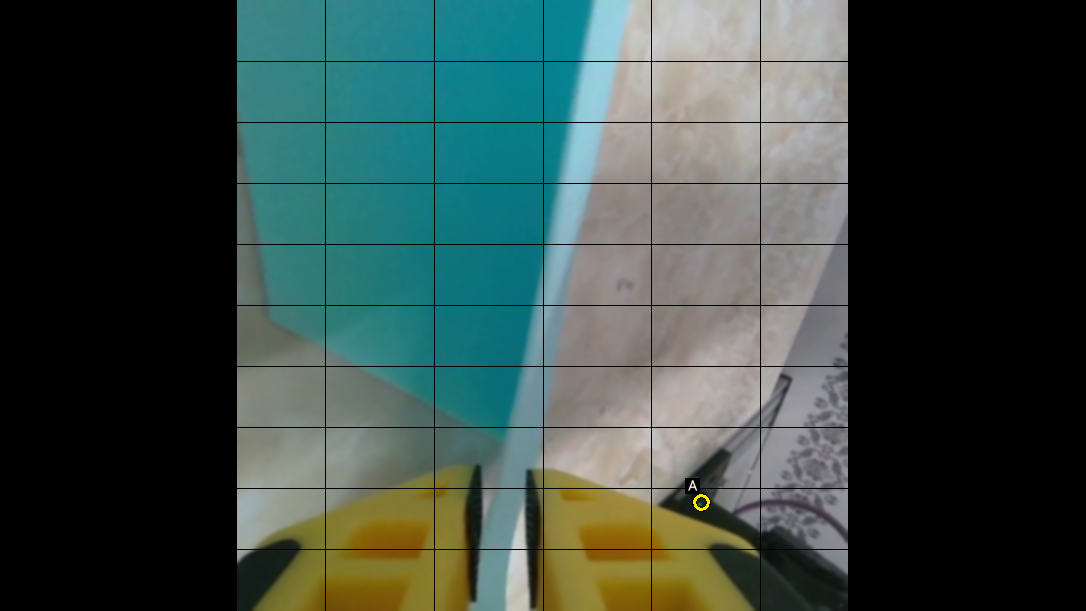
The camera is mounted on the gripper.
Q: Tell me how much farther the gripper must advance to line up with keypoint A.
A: approximately 252 mm
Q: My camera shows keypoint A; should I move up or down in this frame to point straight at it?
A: down
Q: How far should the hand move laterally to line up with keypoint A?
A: right: 174 mm
